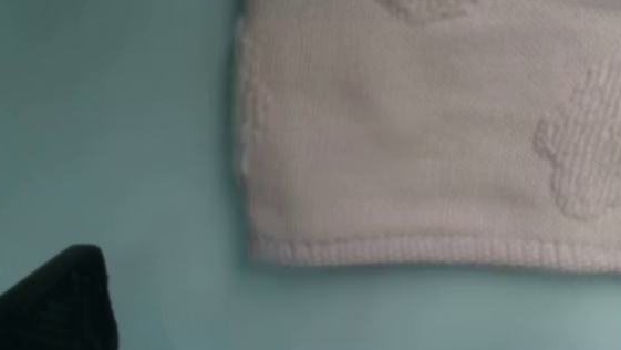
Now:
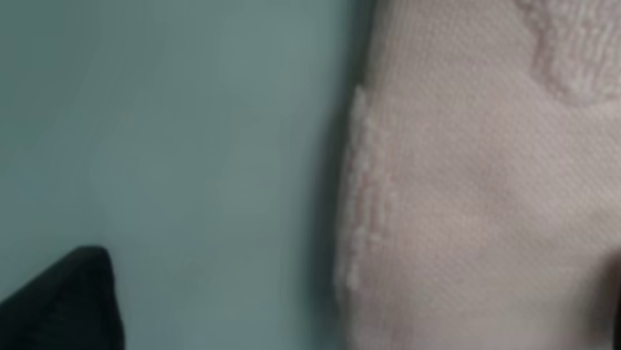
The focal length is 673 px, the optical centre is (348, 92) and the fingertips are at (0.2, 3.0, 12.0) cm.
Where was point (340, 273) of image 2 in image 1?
[235, 161]
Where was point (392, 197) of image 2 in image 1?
[268, 100]
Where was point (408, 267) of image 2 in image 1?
[285, 156]
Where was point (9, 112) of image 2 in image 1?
out of view
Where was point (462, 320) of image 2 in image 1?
[334, 200]
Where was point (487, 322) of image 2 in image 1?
[358, 203]
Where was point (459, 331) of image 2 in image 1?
[333, 209]
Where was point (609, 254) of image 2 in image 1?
[463, 149]
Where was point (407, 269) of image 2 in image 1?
[284, 158]
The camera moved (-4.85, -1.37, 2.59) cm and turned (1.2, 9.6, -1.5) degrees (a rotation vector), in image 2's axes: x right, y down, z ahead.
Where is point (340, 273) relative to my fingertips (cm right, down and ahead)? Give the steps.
Match in image 1: (235, 161)
Lens distortion: small
Corrected for the turn = (235, 161) rotated by (-1.2, -9.6, 1.5) degrees = (112, 174)
Shift in x = 112 - 340 = -228 px
Pixels from centre = 112 - 348 = -236 px
Depth = (focal length * move right - pixels from centre * move ahead) / shift = (673 * (-4.85) - (-236) * 2.59) / (-228) = (-3264.05 - (-611.24)) / (-228) = -2652.81 / (-228) = 11.6 cm
Right of the camera = (x - centre x) * depth / focal length = (340 - 348) * 11.6 / 673 = -0.1 cm
Down from the camera = (y - centre y) * depth / focal length = (273 - 92) * 11.6 / 673 = 3.1 cm
Offset = (right, down, depth) - fingertips = (-0.1, 3.1, 11.6) - (0.2, 3.0, 12.0) = (-0.3, 0.1, -0.4) cm
Between the fingers? yes
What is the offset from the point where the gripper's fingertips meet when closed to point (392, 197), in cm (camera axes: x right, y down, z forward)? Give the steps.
Match in image 1: (268, 100)
Lens distortion: small
Corrected for the turn = (268, 100) rotated by (-1.2, -9.6, 1.5) degrees = (150, 111)
Shift in x = 150 - 392 = -242 px
Pixels from centre = 150 - 348 = -198 px
Depth = (focal length * move right - pixels from centre * move ahead) / shift = (673 * (-4.85) - (-198) * 2.59) / (-242) = (-3264.05 - (-512.82)) / (-242) = -2751.23 / (-242) = 11.4 cm
Right of the camera = (x - centre x) * depth / focal length = (392 - 348) * 11.4 / 673 = 0.7 cm
Down from the camera = (y - centre y) * depth / focal length = (197 - 92) * 11.4 / 673 = 1.8 cm
Offset = (right, down, depth) - fingertips = (0.7, 1.8, 11.4) - (0.2, 3.0, 12.0) = (0.5, -1.2, -0.6) cm
Between the fingers? maybe
